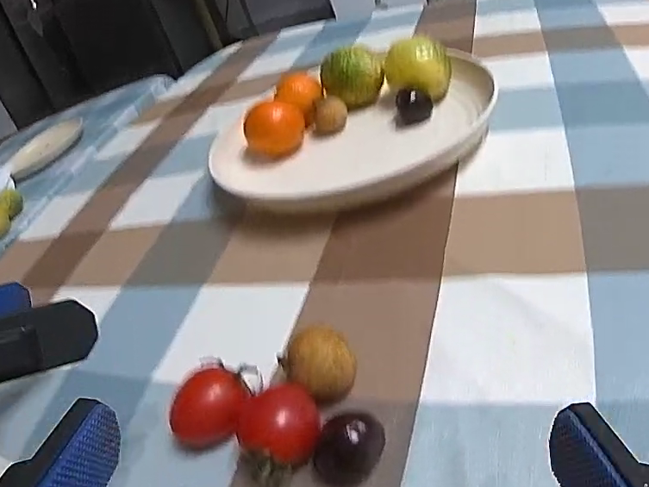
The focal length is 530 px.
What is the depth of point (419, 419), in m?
0.181
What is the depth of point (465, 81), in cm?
34.2
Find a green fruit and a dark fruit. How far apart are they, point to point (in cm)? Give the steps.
Green fruit: pixel (353, 77), depth ≈ 35.3 cm
Dark fruit: pixel (349, 450), depth ≈ 16.1 cm
Offset in the image plane ≈ 18.9 cm
Depth offset = 35.3 - 16.1 = 19.2 cm
Straight-line distance = √(offset in the image plane² + depth offset²) = √(18.9² + 19.2²) = 26.9 cm
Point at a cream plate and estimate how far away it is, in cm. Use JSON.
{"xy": [52, 142], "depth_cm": 90.9}
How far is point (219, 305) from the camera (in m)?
0.264
